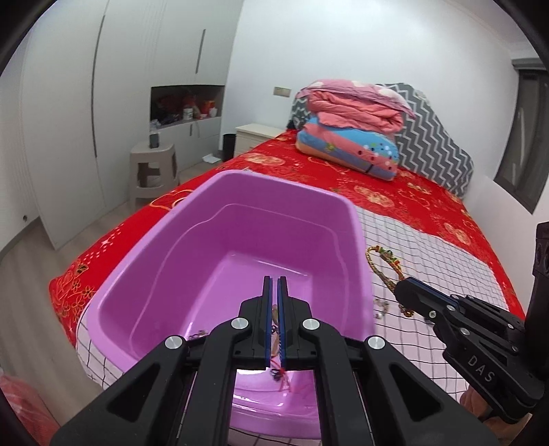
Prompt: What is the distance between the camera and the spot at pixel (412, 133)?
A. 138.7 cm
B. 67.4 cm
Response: A

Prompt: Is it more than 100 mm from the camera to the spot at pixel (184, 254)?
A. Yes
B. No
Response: A

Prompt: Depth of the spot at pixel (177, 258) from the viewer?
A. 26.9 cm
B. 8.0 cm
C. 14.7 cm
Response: A

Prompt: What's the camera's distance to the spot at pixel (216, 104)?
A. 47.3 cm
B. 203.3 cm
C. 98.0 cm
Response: B

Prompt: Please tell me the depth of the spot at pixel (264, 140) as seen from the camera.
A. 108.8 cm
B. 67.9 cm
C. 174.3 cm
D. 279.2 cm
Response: C

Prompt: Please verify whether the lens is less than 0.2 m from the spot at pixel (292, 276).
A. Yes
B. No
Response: B

